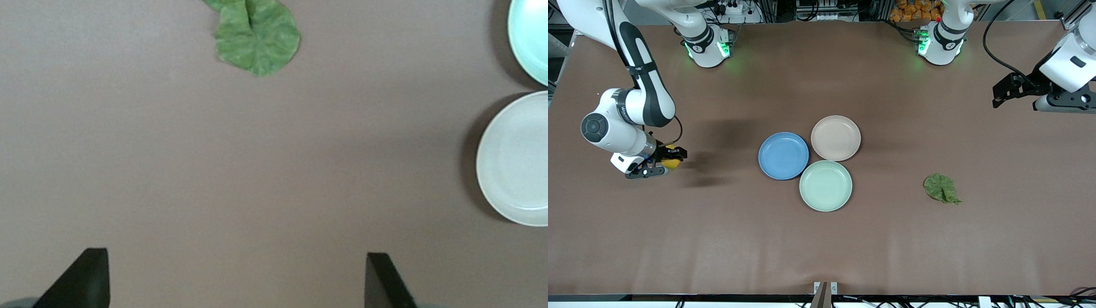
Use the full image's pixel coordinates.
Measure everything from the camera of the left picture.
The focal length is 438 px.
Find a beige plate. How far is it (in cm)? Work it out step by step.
Position in the image: (545, 160)
Edges: (546, 91), (546, 226)
Size in pixels = 226 − 91 = 135 px
True size ≈ 19.9 cm
Distance = focal length × true size / size in pixels = 438 × 19.9 / 135 = 64.6 cm
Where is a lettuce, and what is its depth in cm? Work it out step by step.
Position in the image: (257, 35)
Edges: (213, 38), (293, 16)
Size in pixels = √((293 − 213)² + (38 − 16)²) = 83 px
True size ≈ 11.2 cm
Distance = focal length × true size / size in pixels = 438 × 11.2 / 83 = 59.1 cm
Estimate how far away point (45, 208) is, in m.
0.64
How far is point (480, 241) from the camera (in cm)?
65.4
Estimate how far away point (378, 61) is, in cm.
61.1
